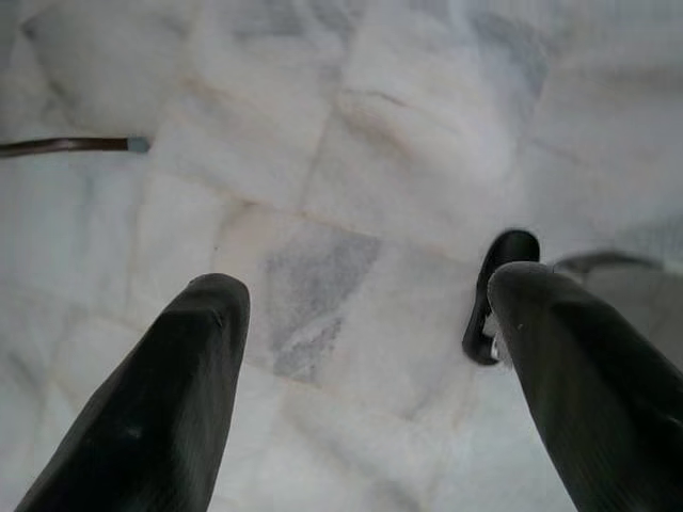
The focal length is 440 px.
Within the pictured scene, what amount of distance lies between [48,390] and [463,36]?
0.923 meters

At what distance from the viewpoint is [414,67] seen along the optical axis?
2.035ft

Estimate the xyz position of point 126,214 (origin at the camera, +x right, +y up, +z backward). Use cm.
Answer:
(-36.7, 6.8, -72.7)

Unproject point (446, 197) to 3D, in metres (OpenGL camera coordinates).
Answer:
(0.143, 0.081, -0.616)

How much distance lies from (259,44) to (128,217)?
1.158ft

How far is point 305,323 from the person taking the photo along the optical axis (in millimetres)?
656

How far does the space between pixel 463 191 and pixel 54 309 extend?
0.743 meters

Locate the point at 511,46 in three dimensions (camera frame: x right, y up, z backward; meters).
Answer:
(0.230, 0.289, -0.598)

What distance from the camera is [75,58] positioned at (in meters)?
0.830

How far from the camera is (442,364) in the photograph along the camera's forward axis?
62.1 centimetres

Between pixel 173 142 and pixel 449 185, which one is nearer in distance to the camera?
pixel 449 185

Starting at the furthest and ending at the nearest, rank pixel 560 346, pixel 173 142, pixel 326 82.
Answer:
pixel 173 142 → pixel 326 82 → pixel 560 346

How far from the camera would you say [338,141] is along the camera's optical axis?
64.1 centimetres

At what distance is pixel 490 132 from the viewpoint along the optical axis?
0.605 meters

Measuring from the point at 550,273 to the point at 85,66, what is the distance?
0.970 metres

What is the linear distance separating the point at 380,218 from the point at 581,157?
283mm

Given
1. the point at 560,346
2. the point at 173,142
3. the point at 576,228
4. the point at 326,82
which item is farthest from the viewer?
the point at 173,142

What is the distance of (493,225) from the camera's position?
60.5 centimetres

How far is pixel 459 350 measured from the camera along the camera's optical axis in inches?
24.24

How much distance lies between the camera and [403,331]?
0.630 meters

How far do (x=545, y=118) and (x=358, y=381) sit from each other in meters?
0.455

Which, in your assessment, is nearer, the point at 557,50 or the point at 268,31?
the point at 557,50
